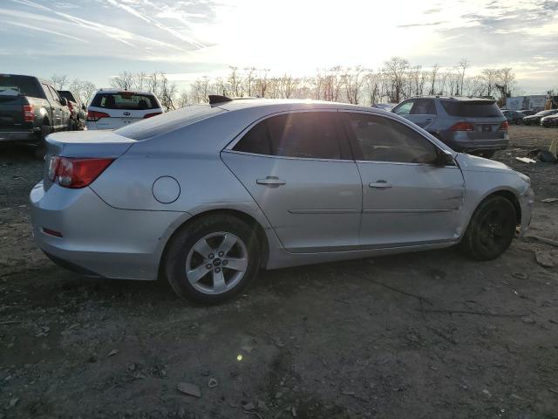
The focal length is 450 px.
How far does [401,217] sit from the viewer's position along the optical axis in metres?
4.05

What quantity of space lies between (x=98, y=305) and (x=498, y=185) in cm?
389

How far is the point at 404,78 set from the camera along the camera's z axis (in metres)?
66.8

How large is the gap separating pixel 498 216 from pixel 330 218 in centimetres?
209

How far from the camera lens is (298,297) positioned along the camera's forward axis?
12.3ft

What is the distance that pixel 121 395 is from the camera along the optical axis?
2465mm

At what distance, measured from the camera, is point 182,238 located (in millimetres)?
3223

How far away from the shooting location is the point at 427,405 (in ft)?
8.14

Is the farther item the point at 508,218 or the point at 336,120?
the point at 508,218

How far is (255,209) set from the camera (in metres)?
3.40

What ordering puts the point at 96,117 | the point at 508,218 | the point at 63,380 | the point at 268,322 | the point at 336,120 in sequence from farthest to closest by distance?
the point at 96,117 > the point at 508,218 > the point at 336,120 > the point at 268,322 > the point at 63,380

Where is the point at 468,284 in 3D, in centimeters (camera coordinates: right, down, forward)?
(174, 68, 415)

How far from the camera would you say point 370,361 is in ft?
9.42

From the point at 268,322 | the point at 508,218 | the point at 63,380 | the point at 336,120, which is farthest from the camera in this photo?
the point at 508,218

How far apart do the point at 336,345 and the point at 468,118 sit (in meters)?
8.90

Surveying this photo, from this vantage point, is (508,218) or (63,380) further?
(508,218)

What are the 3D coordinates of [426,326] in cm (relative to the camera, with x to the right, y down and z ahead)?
(109, 87, 334)

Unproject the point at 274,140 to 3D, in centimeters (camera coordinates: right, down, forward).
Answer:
(-4, -54, 359)

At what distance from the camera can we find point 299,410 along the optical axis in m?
2.42

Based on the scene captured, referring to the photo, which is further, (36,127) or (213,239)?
(36,127)

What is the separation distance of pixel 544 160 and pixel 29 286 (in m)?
12.3

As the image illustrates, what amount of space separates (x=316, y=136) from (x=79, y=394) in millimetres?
2505

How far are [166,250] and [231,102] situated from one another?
1504 mm
